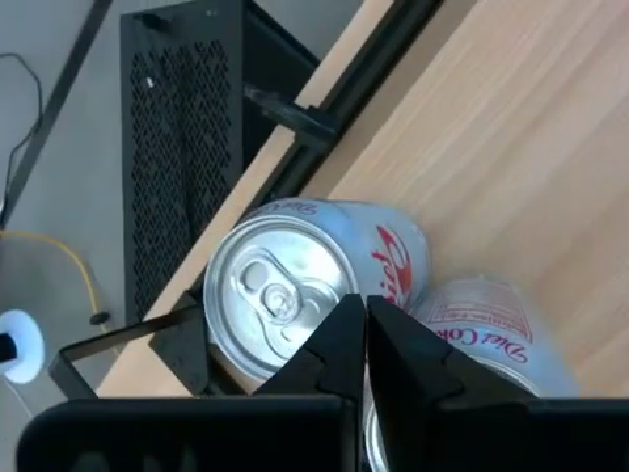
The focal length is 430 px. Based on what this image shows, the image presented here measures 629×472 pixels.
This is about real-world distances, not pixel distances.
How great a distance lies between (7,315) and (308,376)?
2142mm

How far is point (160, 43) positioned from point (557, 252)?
2.276 ft

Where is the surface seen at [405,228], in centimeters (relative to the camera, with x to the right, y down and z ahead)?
(3.8, -0.3, 17.5)

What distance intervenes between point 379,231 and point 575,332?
0.401ft

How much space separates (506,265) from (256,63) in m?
0.58

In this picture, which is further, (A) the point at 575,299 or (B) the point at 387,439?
(A) the point at 575,299

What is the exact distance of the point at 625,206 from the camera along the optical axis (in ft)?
0.60

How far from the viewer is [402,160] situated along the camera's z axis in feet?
0.72

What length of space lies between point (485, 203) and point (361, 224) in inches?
4.05

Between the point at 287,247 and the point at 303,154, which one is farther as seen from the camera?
the point at 303,154

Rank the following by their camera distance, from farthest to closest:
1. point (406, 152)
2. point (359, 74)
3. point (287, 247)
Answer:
point (359, 74) → point (406, 152) → point (287, 247)

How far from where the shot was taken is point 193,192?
2.237ft

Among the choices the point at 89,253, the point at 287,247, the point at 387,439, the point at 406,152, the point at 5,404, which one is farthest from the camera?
the point at 5,404

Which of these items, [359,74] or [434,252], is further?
[359,74]

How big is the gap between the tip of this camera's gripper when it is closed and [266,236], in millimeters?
35

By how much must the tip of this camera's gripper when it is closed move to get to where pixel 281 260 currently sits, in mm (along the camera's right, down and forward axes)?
(-22, -14, 10)

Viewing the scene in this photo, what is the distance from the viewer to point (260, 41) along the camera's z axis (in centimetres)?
68.6

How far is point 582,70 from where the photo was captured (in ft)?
0.62

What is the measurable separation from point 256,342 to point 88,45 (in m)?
1.80

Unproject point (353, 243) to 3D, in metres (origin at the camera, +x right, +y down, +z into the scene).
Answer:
(0.011, 0.002, 0.120)

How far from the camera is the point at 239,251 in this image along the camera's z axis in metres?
0.12

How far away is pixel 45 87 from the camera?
1654 mm

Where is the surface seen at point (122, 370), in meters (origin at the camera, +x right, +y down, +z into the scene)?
(-0.151, 0.106, 0.334)

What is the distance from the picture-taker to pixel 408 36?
250 millimetres

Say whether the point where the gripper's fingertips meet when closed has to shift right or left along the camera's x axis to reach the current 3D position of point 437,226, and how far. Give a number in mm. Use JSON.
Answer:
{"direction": "right", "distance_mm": 50}

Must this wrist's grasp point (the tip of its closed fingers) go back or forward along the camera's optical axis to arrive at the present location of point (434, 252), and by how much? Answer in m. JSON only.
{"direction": "forward", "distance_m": 0.105}

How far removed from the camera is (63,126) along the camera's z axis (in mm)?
1622
